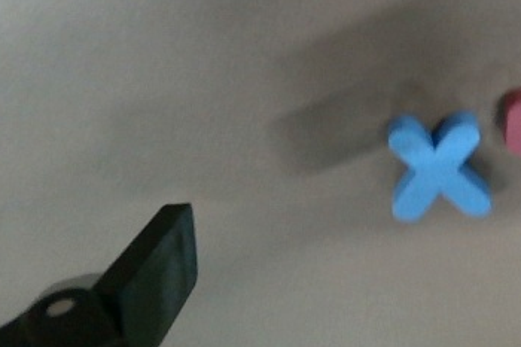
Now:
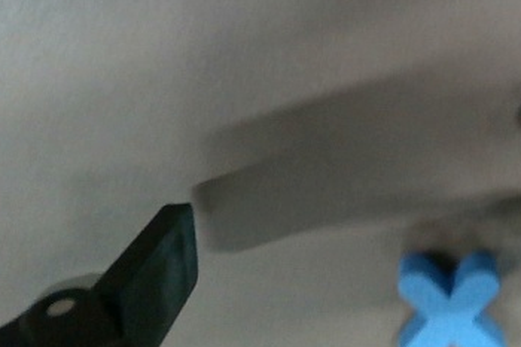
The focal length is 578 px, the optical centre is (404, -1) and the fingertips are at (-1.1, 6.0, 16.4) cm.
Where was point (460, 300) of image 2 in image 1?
[445, 151]
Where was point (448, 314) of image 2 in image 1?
[435, 165]
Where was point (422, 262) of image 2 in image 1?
[408, 122]
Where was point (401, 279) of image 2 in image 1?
[390, 136]
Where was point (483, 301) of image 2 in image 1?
[465, 151]
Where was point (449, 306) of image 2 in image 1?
[435, 158]
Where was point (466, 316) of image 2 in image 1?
[451, 166]
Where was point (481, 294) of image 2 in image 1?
[463, 144]
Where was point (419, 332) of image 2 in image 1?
[410, 182]
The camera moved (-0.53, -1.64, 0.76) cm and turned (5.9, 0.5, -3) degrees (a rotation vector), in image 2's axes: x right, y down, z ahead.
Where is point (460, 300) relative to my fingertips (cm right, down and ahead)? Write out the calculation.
Match in image 1: (445, 151)
Lens distortion: small
Corrected for the turn = (445, 151) rotated by (-5.9, -0.5, 3) degrees = (431, 218)
Shift in y = 218 - 300 = -82 px
Pixels from centre = 218 - (-1) = 219 px
Depth = (focal length · move down - pixels from centre · move ahead) / shift = (578 · (-1.64) - 219 · 0.76) / (-82) = (-947.92 - 166.44) / (-82) = -1114.36 / (-82) = 13.6 cm
Right of the camera = (x - centre x) · depth / focal length = (460 - 404) · 13.6 / 578 = 1.3 cm
Down from the camera = (y - centre y) · depth / focal length = (300 - (-1)) · 13.6 / 578 = 7.1 cm
From the fingertips = (right, down, depth) - fingertips = (1.3, 7.1, 13.6) - (-1.1, 6.0, 16.4) = (2.4, 1.1, -2.8) cm
Between the fingers? maybe
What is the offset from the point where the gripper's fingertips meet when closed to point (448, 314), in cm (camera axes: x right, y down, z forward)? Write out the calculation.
Match in image 1: (435, 165)
Lens distortion: small
Corrected for the turn = (435, 165) rotated by (-5.9, -0.5, 3) degrees = (420, 233)
Shift in y = 233 - 314 = -81 px
Pixels from centre = 233 - (-1) = 234 px
Depth = (focal length · move down - pixels from centre · move ahead) / shift = (578 · (-1.64) - 234 · 0.76) / (-81) = (-947.92 - 177.84) / (-81) = -1125.76 / (-81) = 13.9 cm
Right of the camera = (x - centre x) · depth / focal length = (448 - 404) · 13.9 / 578 = 1.1 cm
Down from the camera = (y - centre y) · depth / focal length = (314 - (-1)) · 13.9 / 578 = 7.6 cm
From the fingertips = (right, down, depth) - fingertips = (1.1, 7.6, 13.9) - (-1.1, 6.0, 16.4) = (2.2, 1.6, -2.5) cm
Between the fingers? maybe
